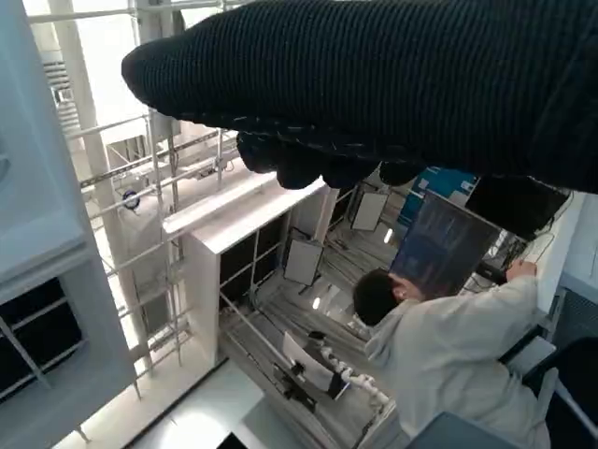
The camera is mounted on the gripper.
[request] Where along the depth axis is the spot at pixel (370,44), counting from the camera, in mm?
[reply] 61mm
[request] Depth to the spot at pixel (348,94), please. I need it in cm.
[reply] 6.4cm
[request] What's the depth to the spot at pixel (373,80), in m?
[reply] 0.062m
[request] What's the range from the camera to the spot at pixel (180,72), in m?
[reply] 0.077m
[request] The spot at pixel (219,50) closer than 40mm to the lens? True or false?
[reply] false
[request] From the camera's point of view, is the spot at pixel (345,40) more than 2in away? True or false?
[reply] true
